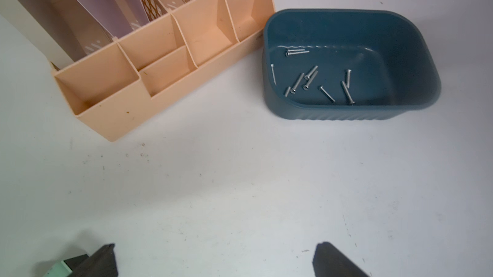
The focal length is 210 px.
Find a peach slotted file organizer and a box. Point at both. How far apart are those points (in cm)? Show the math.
Peach slotted file organizer: at (125, 115), depth ≈ 27.5 cm
Box: at (340, 113), depth ≈ 29.8 cm
Offset across the image ≈ 30.1 cm
Depth offset = 29.8 - 27.5 = 2.3 cm
Total distance = √(offset across the image² + depth offset²) = √(30.1² + 2.3²) = 30.2 cm
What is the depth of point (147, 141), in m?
0.315
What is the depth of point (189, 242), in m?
0.273
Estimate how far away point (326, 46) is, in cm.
37.5
